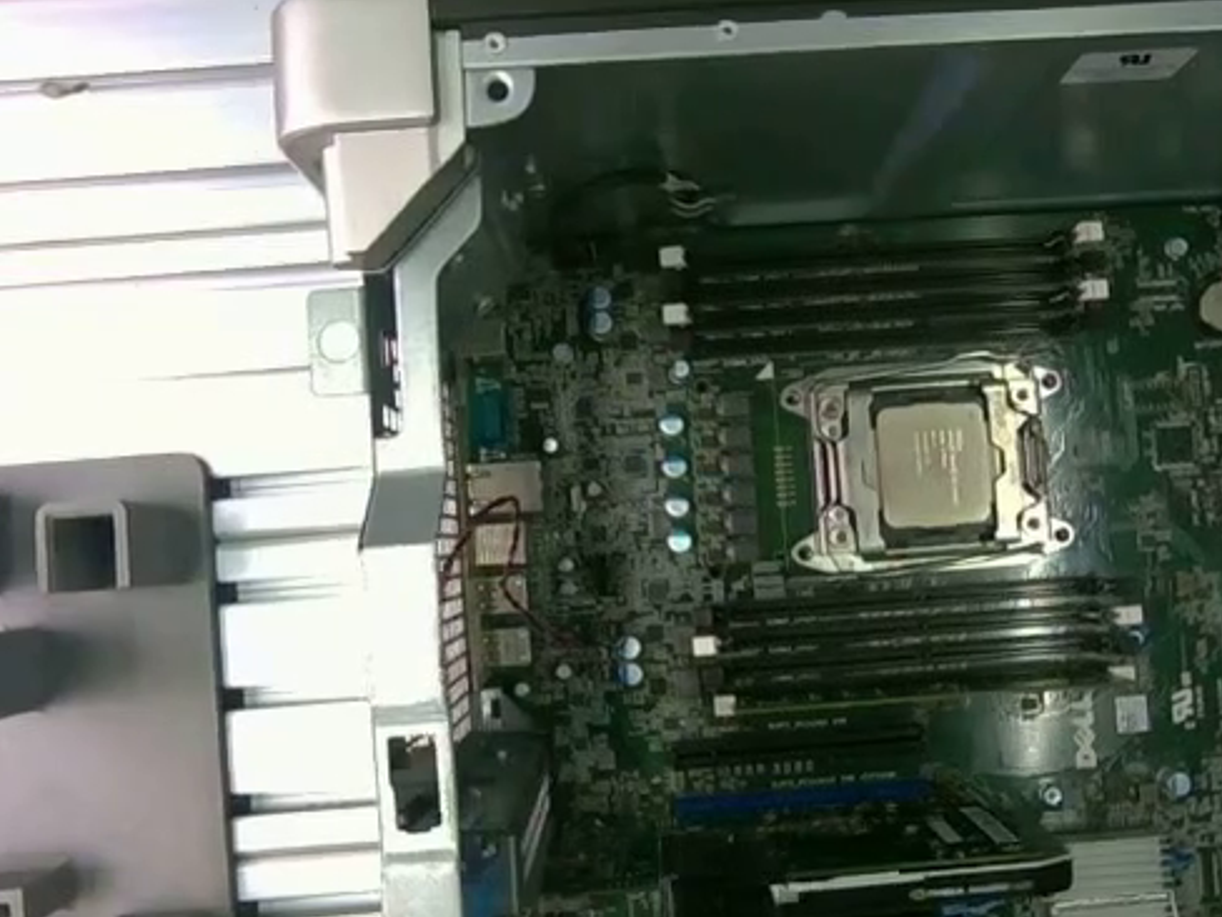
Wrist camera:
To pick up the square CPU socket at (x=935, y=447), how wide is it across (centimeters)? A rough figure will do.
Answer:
4 centimetres, roughly.
